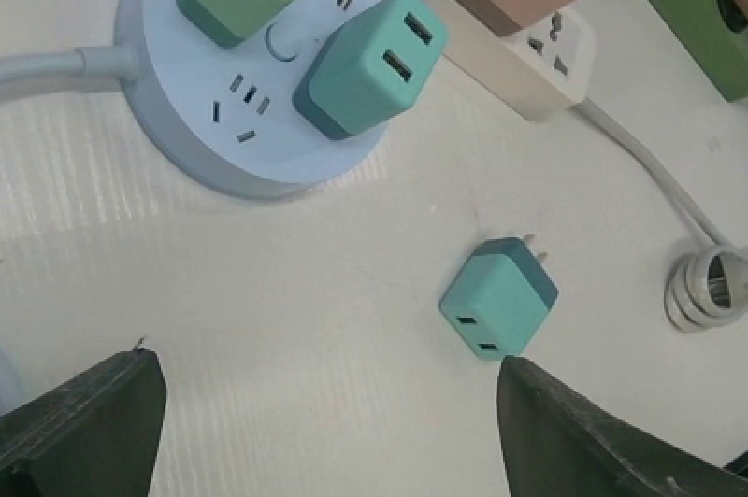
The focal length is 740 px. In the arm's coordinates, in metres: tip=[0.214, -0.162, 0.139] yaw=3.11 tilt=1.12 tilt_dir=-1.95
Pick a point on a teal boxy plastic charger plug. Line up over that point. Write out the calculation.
Teal boxy plastic charger plug: pixel (500, 298)
Where the gripper would land: (128, 365)
Error right in the picture: about 0.157 m
Error up in the picture: about 0.032 m
Picture right, in the arm's axes = (cos(yaw), sin(yaw)) = (cos(3.11), sin(3.11)) = (-1.000, 0.032)
Picture up, in the arm's axes = (-sin(yaw), cos(yaw)) = (-0.032, -1.000)
Move = error right * picture right + error up * picture up = 0.157 * (-1.000, 0.032) + 0.032 * (-0.032, -1.000) = (-0.158, -0.027) m
Goal = tip + move = (0.214, -0.162) + (-0.158, -0.027) = (0.056, -0.189) m
Length of the move = sqrt((-0.158)^2 + (-0.027)^2) = 0.160 m
Already lined up (within 0.02 m)? 0.160 >= 0.02, so no
